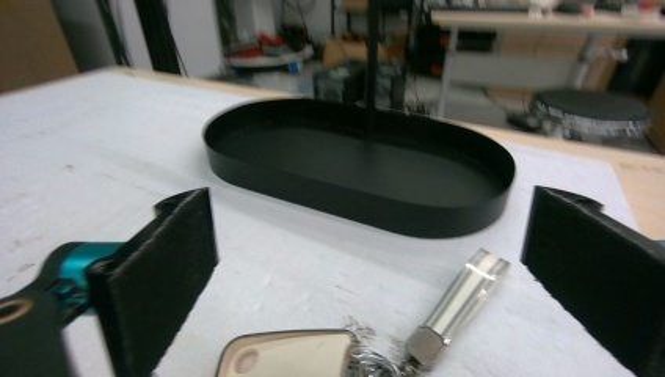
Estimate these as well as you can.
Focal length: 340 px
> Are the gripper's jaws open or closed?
Open
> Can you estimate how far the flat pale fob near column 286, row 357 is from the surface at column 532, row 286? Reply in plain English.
Approximately 6 inches.
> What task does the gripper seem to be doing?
It seems to be about to pick up a keychain, perhaps to put it in or hang it on the black stand.
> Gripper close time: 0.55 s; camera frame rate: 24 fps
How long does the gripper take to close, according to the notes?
The gripper takes 0.55 s to close.
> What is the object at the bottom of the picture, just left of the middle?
It is a flat, pale fob with a dark edge.
